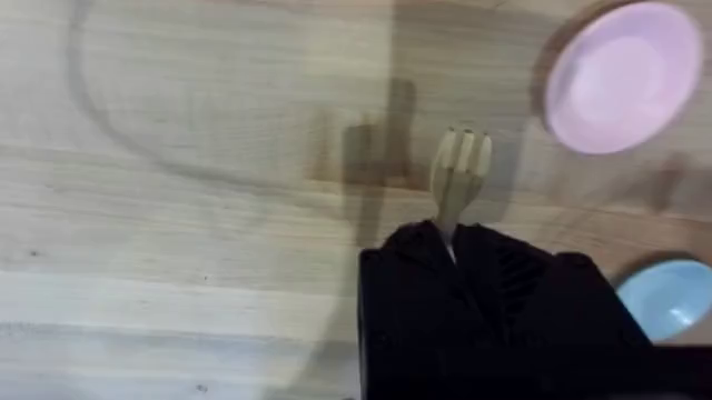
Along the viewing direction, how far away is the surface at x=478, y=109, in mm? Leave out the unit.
232
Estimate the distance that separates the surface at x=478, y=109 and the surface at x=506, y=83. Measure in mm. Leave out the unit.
20
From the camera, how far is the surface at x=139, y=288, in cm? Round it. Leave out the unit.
28
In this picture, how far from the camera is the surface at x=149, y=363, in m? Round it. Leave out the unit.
0.32
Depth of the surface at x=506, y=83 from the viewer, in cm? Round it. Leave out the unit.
23
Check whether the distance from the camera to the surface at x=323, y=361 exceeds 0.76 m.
nope
